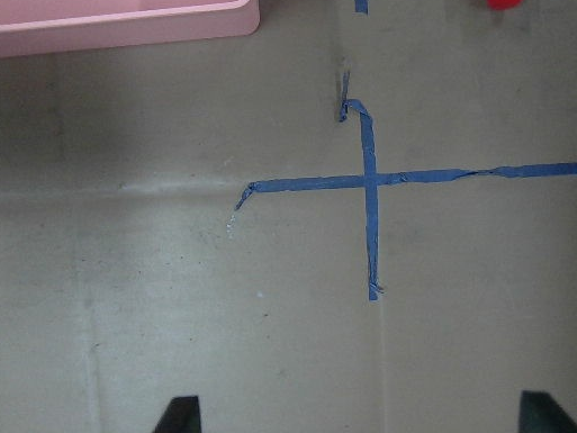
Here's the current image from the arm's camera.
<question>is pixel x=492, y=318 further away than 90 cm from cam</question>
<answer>No.</answer>
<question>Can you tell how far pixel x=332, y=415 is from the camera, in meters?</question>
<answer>0.456</answer>
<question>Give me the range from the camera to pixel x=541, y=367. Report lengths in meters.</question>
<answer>0.440</answer>
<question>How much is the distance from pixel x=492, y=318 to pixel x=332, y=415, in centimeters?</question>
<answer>16.2</answer>
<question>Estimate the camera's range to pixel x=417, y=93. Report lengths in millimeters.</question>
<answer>425</answer>
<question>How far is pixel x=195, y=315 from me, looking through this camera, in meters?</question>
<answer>0.455</answer>
